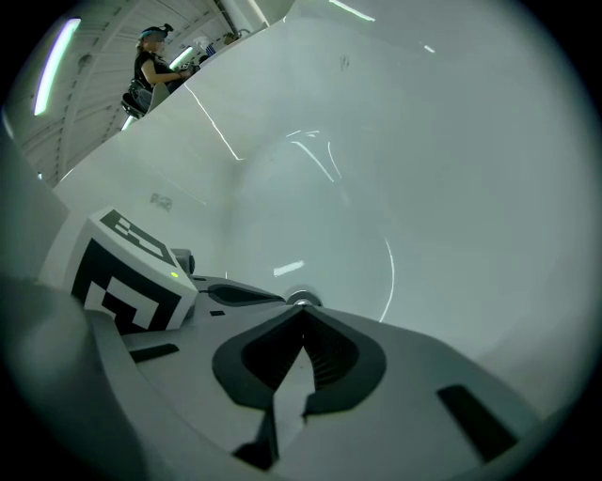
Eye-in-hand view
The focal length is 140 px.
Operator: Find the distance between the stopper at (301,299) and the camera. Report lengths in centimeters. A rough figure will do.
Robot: It's 22 cm away.
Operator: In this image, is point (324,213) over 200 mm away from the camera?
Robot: yes
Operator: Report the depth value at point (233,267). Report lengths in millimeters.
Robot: About 326 mm.
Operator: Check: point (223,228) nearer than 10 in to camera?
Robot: no
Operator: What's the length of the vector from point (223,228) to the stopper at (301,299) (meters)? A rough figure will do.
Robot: Roughly 0.32 m.
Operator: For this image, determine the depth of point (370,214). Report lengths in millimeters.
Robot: Looks like 212 mm.
